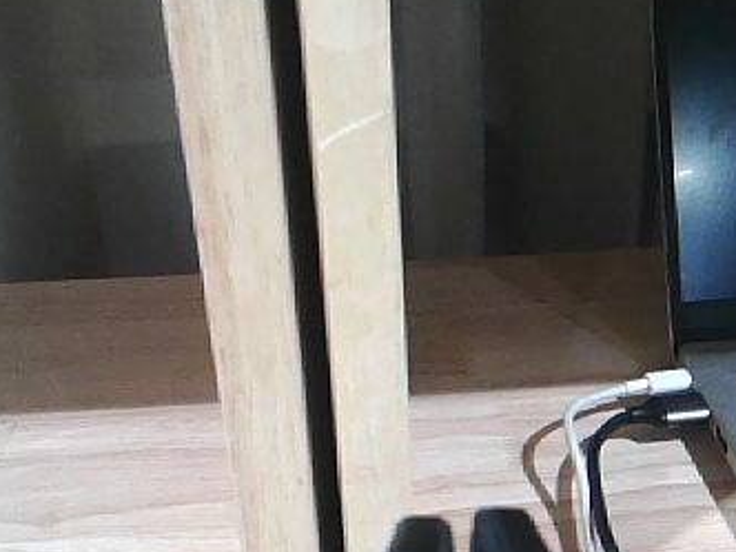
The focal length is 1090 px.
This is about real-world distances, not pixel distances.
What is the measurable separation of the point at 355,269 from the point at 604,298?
0.299m

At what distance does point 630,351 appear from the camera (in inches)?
18.33

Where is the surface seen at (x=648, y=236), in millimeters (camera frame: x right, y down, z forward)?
(166, -24, 640)

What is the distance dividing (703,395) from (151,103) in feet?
1.221

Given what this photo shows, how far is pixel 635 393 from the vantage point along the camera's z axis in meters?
0.416

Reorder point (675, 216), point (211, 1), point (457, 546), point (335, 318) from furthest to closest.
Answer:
1. point (675, 216)
2. point (457, 546)
3. point (335, 318)
4. point (211, 1)

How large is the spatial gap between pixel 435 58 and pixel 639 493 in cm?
30.1

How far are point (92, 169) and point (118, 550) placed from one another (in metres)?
0.333

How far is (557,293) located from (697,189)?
0.340 ft

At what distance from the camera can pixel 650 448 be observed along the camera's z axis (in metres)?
0.398

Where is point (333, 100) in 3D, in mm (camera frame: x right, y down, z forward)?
(-7, -35, 220)

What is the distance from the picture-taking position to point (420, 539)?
4.21 inches

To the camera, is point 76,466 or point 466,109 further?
point 466,109

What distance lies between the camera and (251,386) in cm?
24.1

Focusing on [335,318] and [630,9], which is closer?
[335,318]

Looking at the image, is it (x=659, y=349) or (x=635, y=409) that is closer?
(x=635, y=409)

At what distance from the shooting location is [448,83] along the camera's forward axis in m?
0.603

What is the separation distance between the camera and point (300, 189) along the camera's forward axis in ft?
0.771

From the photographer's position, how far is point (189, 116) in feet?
0.705

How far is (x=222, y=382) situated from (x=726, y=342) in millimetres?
263

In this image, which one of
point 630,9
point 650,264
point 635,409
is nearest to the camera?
point 635,409

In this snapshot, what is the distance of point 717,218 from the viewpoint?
436 mm

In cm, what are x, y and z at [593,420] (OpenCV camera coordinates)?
(8.6, 5.5, 41.4)
